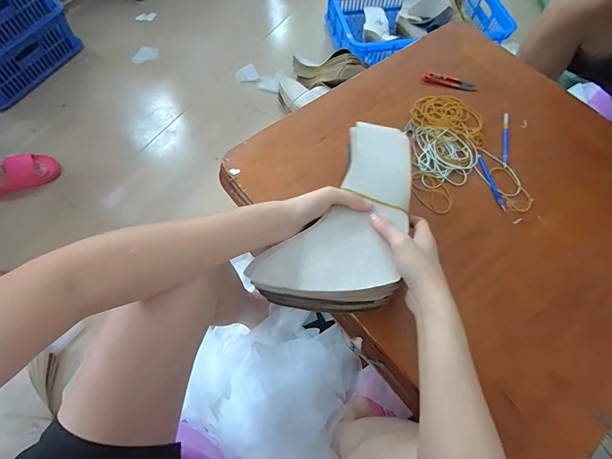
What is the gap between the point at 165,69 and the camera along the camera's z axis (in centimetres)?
127.2

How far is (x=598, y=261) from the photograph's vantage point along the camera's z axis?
505 millimetres

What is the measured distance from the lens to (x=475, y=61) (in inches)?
27.14

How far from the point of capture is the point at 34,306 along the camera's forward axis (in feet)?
0.900

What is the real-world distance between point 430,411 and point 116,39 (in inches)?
61.89

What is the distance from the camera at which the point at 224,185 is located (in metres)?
0.579

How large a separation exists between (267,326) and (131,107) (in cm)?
92.7

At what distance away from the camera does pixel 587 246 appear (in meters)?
0.517

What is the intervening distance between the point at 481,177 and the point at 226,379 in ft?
2.014

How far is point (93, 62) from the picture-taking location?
1.268 meters

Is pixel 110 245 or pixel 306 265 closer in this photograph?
pixel 110 245

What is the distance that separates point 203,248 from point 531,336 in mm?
430

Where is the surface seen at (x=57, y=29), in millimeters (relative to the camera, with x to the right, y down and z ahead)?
(-842, -676, 1186)

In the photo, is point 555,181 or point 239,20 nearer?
point 555,181

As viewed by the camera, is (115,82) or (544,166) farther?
(115,82)

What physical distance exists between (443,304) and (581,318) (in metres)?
0.271

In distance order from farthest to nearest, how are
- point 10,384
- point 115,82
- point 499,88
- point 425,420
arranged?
point 115,82
point 10,384
point 499,88
point 425,420

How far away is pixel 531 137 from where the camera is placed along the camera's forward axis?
2.023 feet

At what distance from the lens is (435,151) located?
1.932 feet

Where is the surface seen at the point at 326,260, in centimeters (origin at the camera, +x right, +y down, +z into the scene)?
(2.3, 3.5, 39.7)

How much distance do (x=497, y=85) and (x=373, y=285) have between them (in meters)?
0.530

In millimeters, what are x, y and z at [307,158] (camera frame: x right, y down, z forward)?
(2, -118, 579)

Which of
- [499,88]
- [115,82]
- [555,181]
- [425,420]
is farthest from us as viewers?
[115,82]
